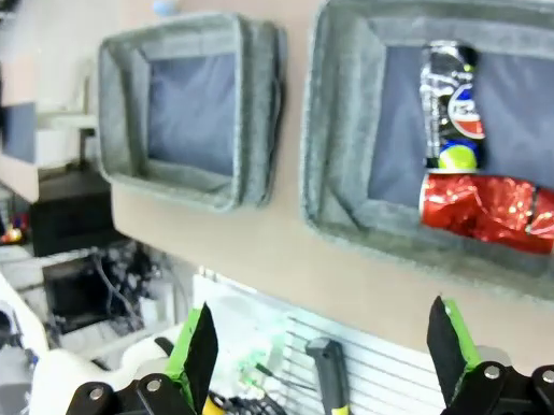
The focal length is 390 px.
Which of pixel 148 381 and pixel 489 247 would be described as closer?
pixel 148 381

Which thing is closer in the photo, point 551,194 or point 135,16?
point 551,194

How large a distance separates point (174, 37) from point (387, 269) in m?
0.353

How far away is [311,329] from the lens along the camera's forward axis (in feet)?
1.412

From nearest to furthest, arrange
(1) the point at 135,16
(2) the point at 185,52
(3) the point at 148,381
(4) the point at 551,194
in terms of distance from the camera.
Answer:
(3) the point at 148,381 → (4) the point at 551,194 → (2) the point at 185,52 → (1) the point at 135,16

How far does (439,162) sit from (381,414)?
1.356 ft

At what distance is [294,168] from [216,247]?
0.459 feet

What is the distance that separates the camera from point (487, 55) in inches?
11.47

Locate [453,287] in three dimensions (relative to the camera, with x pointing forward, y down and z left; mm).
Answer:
(335, 74, -162)

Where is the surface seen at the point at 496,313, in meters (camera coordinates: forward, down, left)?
(0.317, 0.098, -0.202)

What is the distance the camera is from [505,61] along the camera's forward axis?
0.931 ft

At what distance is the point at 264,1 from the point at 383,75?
6.62 inches

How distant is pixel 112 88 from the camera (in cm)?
52.3

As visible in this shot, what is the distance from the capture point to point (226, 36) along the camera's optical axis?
0.401 m

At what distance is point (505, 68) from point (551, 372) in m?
0.281

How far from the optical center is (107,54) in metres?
0.513

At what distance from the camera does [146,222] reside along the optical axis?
52.6cm

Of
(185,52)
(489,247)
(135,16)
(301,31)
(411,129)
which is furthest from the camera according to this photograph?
(135,16)

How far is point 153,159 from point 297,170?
8.42 inches

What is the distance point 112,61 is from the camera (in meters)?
0.515

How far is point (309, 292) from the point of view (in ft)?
1.357

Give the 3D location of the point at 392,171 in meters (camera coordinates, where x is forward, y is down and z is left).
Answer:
(0.351, -0.033, -0.105)

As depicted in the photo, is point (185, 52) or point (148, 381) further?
point (185, 52)
